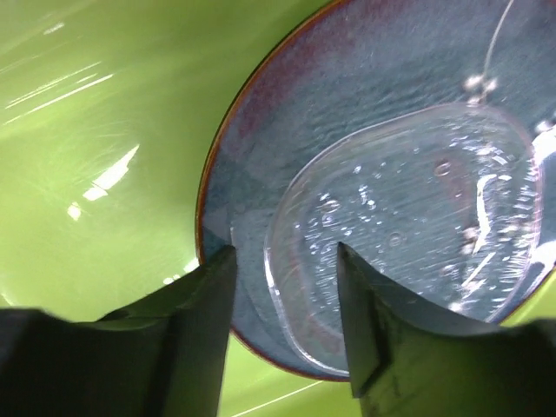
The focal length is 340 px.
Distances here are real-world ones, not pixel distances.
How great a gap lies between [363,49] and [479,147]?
0.09m

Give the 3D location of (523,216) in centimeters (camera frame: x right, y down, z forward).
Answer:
(13.9, 0.4, 19.3)

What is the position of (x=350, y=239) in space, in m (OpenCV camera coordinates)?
(0.035, 0.015, 0.173)

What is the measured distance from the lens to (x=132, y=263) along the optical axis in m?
0.16

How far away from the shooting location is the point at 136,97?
0.13 meters

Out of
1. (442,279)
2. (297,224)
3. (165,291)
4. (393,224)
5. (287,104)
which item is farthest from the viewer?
(442,279)

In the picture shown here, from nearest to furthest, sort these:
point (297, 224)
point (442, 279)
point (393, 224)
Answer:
point (297, 224) → point (393, 224) → point (442, 279)

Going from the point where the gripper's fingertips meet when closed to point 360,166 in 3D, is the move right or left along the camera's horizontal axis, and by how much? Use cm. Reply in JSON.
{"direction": "right", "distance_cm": 3.5}

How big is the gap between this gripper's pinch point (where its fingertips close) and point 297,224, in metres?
0.01

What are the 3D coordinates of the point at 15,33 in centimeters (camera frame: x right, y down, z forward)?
(-8.5, -5.6, 10.7)

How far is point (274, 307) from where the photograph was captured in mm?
165

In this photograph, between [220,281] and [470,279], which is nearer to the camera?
[220,281]

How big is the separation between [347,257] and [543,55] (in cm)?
12.9

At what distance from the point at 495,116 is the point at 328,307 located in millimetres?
128

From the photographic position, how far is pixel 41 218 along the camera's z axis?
142 millimetres

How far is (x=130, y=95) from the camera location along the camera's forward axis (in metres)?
0.13

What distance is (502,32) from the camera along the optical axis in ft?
0.46

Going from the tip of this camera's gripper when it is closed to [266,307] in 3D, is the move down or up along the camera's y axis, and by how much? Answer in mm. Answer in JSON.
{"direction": "down", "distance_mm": 28}

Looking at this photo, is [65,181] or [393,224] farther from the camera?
[393,224]

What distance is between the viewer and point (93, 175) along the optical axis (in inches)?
5.55

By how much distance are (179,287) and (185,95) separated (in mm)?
81

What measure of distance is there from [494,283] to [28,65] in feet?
0.84

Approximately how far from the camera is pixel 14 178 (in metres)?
0.13

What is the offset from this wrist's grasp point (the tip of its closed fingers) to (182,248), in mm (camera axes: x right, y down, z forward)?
(-50, 0, 18)

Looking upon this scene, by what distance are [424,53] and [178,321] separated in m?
0.13

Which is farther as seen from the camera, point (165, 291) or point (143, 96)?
point (143, 96)

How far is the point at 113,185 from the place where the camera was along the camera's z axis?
14.5cm
